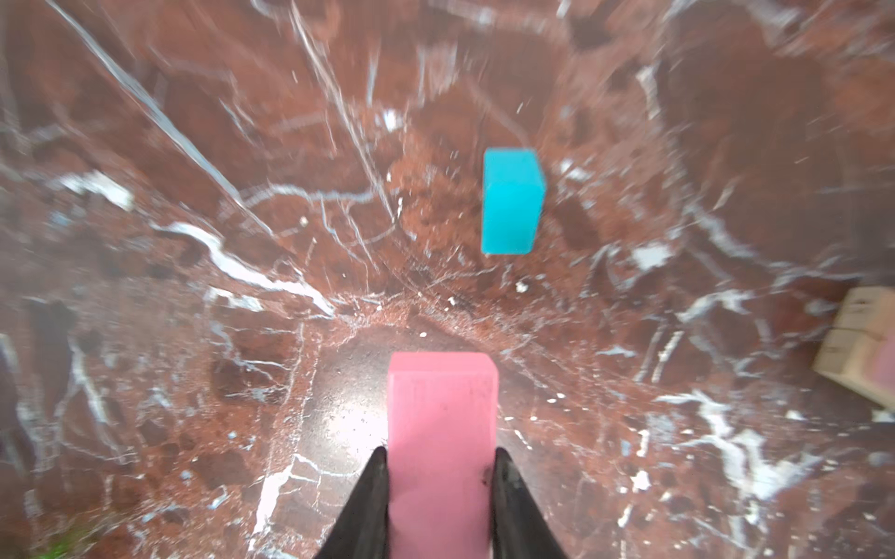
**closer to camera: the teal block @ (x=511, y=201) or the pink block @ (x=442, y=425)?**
The closer one is the pink block.

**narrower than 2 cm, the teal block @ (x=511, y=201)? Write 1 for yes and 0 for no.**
0

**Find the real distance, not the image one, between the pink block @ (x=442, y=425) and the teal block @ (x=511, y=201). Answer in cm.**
I'd say 12.0 cm.

